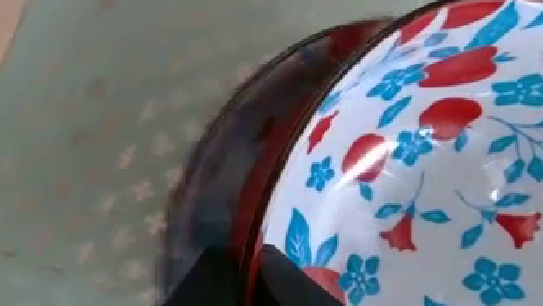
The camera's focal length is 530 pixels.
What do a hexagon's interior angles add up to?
A hexagon's interior angles add up to 720 degrees.
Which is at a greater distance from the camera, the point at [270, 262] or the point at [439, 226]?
It's the point at [439, 226].
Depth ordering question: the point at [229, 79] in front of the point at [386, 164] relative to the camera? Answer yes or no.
No.
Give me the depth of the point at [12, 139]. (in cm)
The point at [12, 139] sits about 14.9 cm away.
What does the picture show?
A close-up of a glossy patterned bowl with a dark rim, above a dark reddish rounded object on a pale patterned surface, with dark gripper tips at the bottom.
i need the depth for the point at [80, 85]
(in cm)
The camera is 15.8 cm from the point at [80, 85].
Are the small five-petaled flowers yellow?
No, they're blue.
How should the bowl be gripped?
Grip it gently but firmly by the rim, keeping it steady so the glossy surface doesn't slip.
